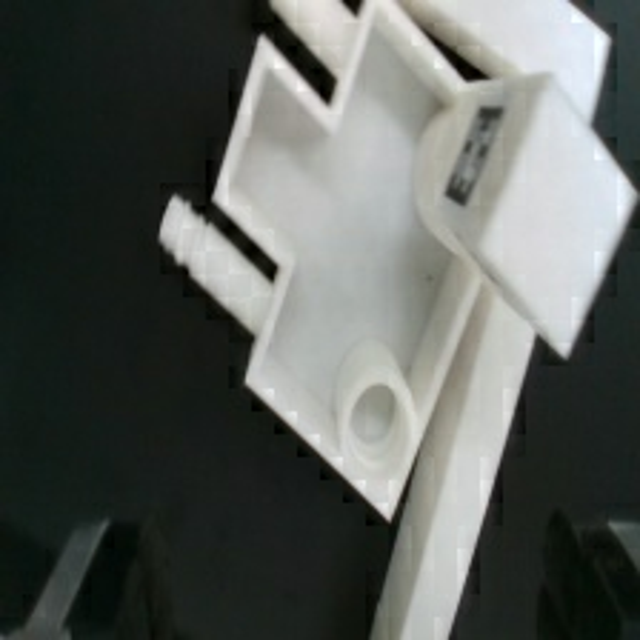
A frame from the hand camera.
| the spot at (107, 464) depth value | 21.2 centimeters |
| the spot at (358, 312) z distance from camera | 21.0 centimeters |
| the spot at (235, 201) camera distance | 17.7 centimeters |
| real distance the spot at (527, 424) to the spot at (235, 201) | 15.3 centimeters |
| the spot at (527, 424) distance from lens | 22.3 centimeters |
